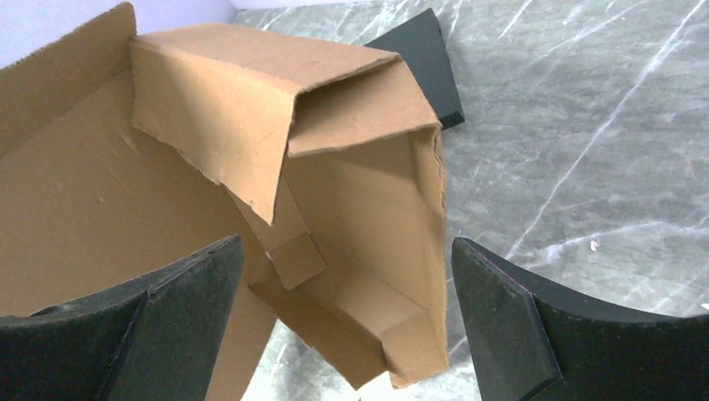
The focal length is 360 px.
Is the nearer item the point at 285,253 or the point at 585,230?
the point at 585,230

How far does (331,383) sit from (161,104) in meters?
0.322

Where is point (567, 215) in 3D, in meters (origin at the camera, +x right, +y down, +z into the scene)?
(0.180, 0.014, 0.315)

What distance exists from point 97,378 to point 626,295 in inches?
13.04

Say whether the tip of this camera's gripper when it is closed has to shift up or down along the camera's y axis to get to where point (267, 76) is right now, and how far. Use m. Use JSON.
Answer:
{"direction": "up", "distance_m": 0.072}

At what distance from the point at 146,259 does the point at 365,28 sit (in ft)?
1.425

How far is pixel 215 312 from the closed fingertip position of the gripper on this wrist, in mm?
55

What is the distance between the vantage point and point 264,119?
0.160 metres

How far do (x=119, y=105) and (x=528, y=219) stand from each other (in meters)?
0.336

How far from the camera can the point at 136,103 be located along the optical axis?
238mm

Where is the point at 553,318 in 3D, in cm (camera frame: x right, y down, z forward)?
(3.8, 2.3, 7.0)

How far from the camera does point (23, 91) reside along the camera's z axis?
18.0cm

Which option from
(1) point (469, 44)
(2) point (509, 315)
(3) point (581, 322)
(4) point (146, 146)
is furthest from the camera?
(1) point (469, 44)

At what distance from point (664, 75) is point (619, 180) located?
3.91 inches

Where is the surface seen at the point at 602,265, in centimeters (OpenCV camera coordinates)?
(19.5, 5.4, 29.0)

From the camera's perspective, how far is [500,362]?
98mm

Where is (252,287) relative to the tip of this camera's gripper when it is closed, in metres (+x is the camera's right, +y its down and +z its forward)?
(-0.104, 0.071, 0.215)

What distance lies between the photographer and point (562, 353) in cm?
6.8

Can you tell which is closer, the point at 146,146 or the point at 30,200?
the point at 30,200

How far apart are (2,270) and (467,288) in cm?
24.1

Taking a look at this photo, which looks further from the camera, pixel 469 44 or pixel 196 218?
pixel 469 44

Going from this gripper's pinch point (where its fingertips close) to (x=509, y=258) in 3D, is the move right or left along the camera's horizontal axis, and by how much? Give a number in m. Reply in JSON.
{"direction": "right", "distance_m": 0.141}

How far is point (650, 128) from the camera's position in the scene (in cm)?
30.0

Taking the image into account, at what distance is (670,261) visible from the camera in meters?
0.268

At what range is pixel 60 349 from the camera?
0.193 feet

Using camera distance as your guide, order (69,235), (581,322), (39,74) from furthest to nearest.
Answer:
(69,235)
(39,74)
(581,322)

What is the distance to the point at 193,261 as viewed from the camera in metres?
0.109
